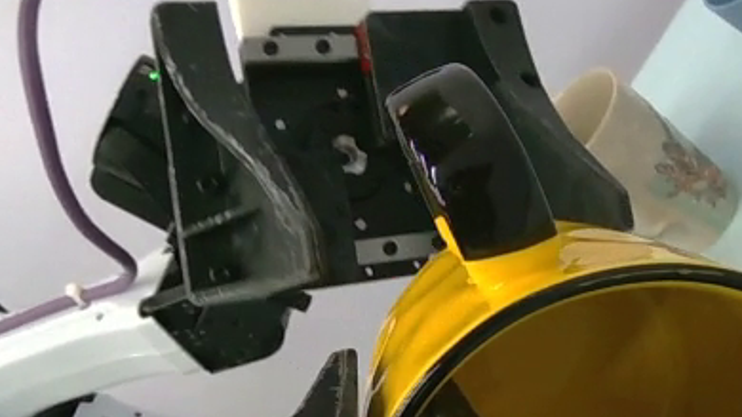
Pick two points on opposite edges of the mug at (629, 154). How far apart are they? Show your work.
Physical span ~ 15.7 cm
Endpoints: (561, 92), (718, 236)
Span in the image = sqrt((718 - 561)**2 + (236 - 92)**2) = 213 px
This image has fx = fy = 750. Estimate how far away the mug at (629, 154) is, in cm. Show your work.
Distance = focal length * physical span / span in the image = 750 * 15.7 / 213 = 55.3 cm
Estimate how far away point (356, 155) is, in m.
0.288
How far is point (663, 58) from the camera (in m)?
0.733
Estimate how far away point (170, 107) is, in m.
0.249
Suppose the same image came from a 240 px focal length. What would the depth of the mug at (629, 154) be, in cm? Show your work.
Distance = focal length * physical span / span in the image = 240 * 15.7 / 213 = 17.7 cm
